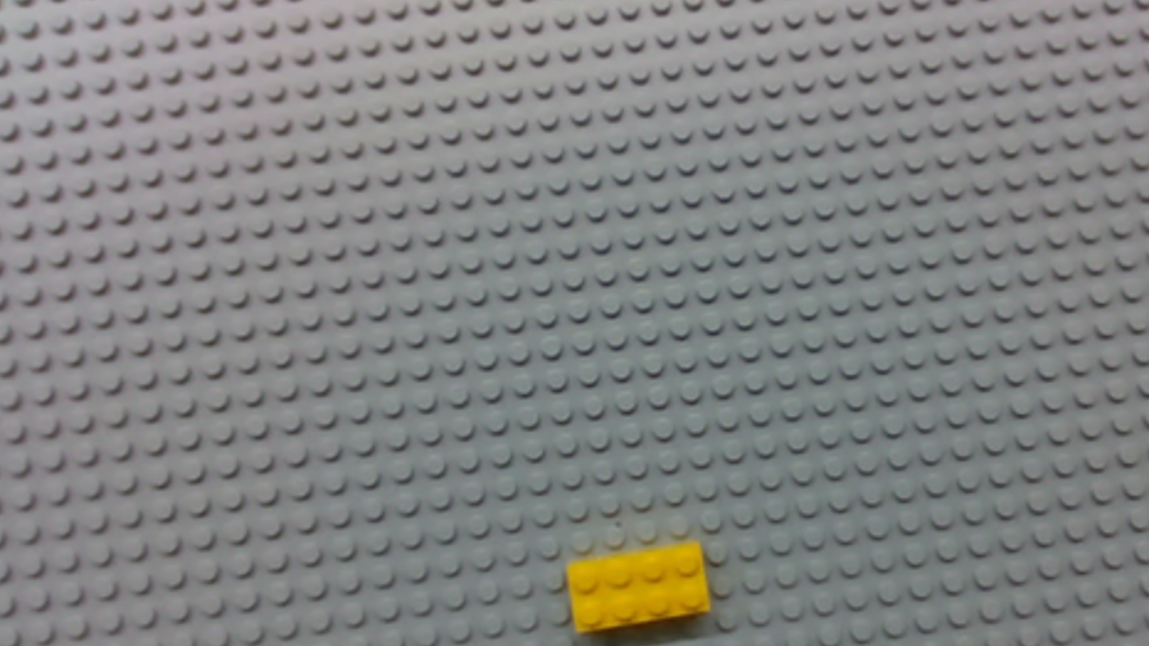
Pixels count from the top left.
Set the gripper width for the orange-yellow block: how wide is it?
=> approximately 16 mm
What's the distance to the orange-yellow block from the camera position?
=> approximately 263 mm
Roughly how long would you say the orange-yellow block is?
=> approximately 31 mm
